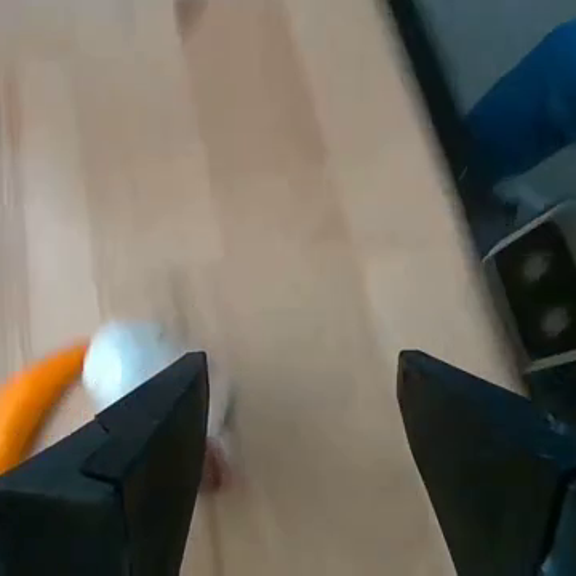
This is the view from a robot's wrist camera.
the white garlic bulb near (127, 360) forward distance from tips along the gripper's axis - 30 millimeters
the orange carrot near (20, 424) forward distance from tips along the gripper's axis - 34 millimeters
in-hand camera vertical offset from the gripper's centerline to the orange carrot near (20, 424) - down: 33 millimeters
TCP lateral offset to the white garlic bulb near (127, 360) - left: 45 millimeters
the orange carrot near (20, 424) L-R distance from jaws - left: 79 millimeters
